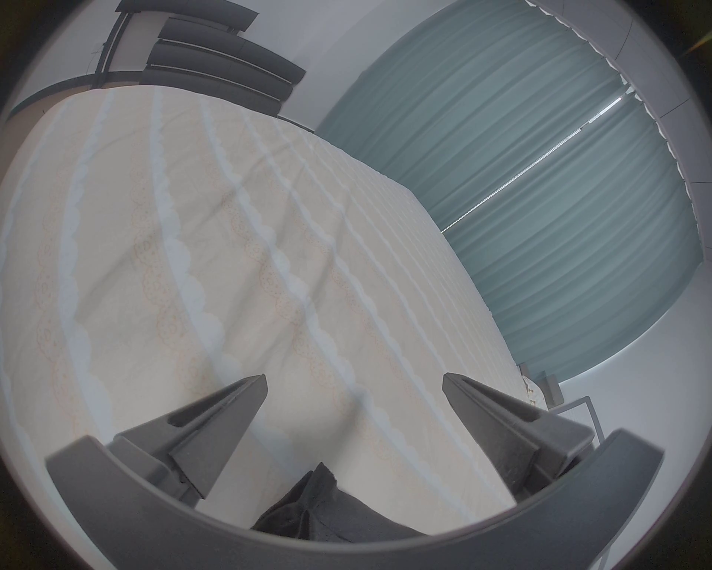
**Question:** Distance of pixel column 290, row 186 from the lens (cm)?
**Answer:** Approximately 23.3 centimetres

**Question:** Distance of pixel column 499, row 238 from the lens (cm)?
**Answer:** Approximately 113.8 centimetres

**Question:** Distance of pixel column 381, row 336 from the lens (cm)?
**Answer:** Approximately 20.6 centimetres

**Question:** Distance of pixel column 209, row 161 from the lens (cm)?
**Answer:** Approximately 15.4 centimetres

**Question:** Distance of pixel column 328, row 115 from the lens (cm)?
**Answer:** Approximately 151.8 centimetres

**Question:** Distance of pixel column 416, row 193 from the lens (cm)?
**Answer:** Approximately 134.0 centimetres

